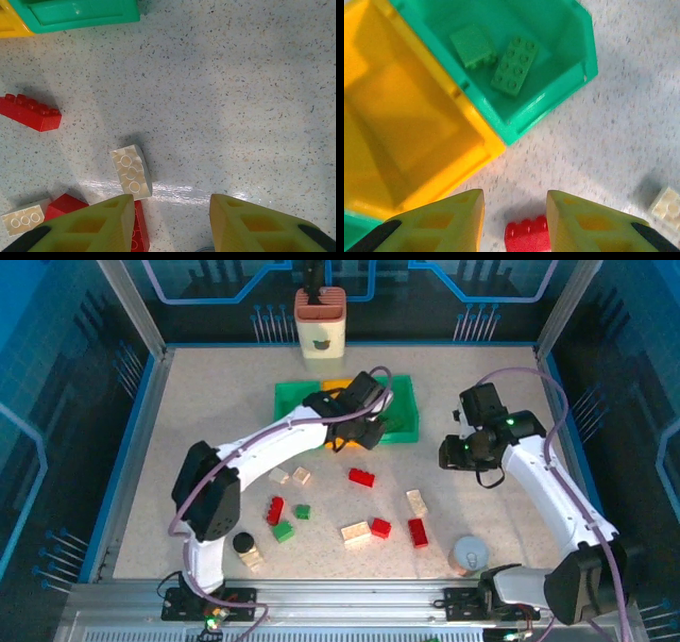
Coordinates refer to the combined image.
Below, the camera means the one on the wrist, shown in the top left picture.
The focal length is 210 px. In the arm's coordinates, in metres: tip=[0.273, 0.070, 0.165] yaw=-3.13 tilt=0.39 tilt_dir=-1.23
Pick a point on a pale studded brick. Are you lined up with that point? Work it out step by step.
Pale studded brick: pixel (132, 171)
Going straight down, the gripper lands at: (188, 145)
Offset right in the image ≈ -0.063 m
Offset up in the image ≈ -0.027 m
Image right, in the arm's axes = (cos(yaw), sin(yaw)) = (cos(-3.13), sin(-3.13)) = (-1.000, -0.012)
Image up, in the arm's axes = (-sin(yaw), cos(yaw)) = (0.012, -1.000)
Move = offset right × image right + offset up × image up = -0.063 × (-1.000, -0.012) + (-0.027) × (0.012, -1.000) = (0.063, 0.028) m
Goal = tip + move = (0.273, 0.070) + (0.063, 0.028) = (0.336, 0.098) m
Length of the move = √(0.063² + 0.028²) = 0.069 m
Lined up (within 0.02 m)? 0.069 ≥ 0.02, so no
